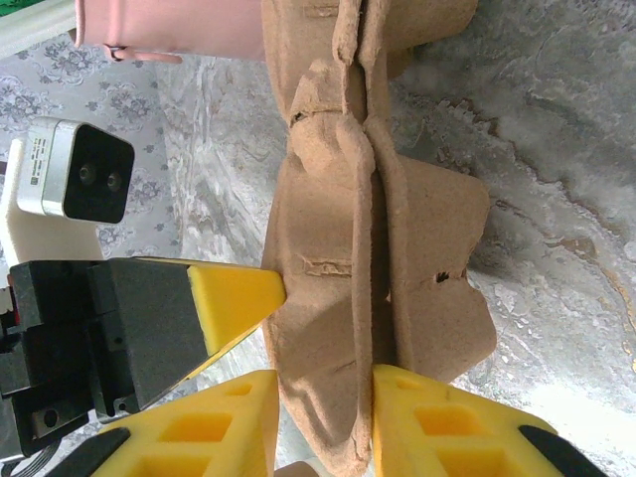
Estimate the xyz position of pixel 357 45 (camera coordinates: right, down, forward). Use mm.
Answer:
(10, -52, 104)

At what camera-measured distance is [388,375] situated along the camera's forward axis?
0.084 m

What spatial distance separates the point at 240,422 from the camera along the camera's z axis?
66mm

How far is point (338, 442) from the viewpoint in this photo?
0.101 m

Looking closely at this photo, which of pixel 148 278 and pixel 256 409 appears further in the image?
pixel 148 278

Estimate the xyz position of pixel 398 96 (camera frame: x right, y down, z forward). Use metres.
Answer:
(0.036, -0.065, 0.176)

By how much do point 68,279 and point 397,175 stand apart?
133 millimetres

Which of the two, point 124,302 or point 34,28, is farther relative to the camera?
point 34,28

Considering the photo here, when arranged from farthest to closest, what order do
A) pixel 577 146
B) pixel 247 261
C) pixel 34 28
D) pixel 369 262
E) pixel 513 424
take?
pixel 247 261, pixel 34 28, pixel 577 146, pixel 369 262, pixel 513 424

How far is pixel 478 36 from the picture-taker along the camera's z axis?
0.462 ft

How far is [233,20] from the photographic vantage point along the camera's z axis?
0.676 feet

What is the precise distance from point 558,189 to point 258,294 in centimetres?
10.5

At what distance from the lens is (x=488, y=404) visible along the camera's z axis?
7.0cm

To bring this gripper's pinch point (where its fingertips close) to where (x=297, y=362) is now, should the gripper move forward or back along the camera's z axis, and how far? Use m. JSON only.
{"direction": "forward", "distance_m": 0.025}

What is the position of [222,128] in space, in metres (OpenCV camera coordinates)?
(-0.088, -0.100, 0.351)

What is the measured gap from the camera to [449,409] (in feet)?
0.232

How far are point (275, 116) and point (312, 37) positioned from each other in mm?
167

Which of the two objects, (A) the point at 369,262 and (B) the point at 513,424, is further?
(A) the point at 369,262

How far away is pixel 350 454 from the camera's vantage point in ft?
0.313

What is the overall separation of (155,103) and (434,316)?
1.830 ft

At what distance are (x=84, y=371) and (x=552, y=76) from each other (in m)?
0.200

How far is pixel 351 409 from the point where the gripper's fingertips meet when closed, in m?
0.016

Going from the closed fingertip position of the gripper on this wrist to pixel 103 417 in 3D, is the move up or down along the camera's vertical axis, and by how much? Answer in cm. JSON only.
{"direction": "down", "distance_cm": 3.7}

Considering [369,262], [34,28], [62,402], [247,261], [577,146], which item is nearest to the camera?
[369,262]

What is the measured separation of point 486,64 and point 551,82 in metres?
0.025

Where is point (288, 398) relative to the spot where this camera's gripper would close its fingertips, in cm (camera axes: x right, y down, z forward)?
(-1.0, 1.4, 2.6)

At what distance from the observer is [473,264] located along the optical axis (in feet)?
0.522
